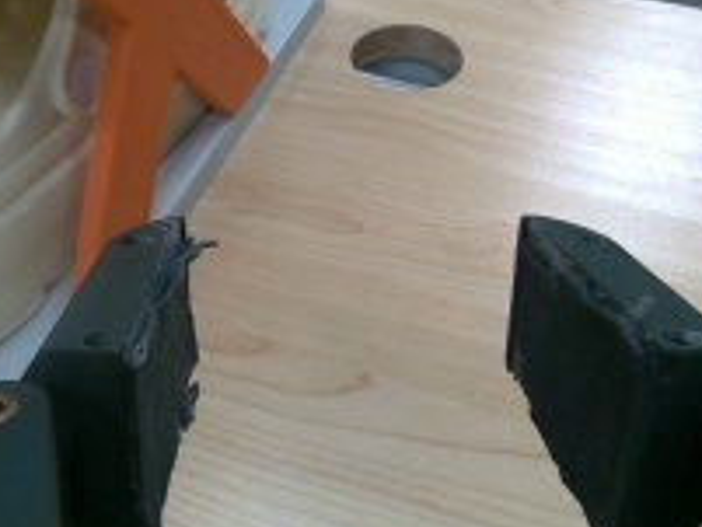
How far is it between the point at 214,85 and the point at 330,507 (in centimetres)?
14.8

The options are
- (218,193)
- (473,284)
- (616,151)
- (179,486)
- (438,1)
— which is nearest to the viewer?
(179,486)

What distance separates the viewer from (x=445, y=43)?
35.2cm

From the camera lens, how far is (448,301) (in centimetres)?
25.4

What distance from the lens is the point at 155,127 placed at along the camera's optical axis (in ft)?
0.747

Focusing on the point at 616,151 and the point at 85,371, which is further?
the point at 616,151

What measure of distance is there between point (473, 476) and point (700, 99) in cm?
20.0

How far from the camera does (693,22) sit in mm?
360

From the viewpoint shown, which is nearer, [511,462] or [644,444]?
[644,444]

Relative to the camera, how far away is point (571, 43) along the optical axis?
34.7 centimetres

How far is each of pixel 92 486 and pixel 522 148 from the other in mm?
255

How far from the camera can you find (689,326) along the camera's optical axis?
0.250ft

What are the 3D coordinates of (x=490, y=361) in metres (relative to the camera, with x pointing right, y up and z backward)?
(0.042, -0.030, -0.240)

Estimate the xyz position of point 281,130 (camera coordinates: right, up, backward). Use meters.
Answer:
(-0.029, 0.054, -0.305)

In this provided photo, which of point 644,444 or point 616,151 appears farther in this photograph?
point 616,151

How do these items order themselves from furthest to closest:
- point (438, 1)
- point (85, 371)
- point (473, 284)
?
1. point (438, 1)
2. point (473, 284)
3. point (85, 371)

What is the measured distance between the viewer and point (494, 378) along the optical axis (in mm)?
236

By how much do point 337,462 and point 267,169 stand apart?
0.122 meters

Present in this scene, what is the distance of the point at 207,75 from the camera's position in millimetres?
256

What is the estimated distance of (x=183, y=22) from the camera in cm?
22.7

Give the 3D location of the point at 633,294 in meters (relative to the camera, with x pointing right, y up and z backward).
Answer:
(0.029, -0.003, -0.082)

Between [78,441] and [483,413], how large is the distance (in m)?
0.171

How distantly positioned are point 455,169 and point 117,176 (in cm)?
13.4
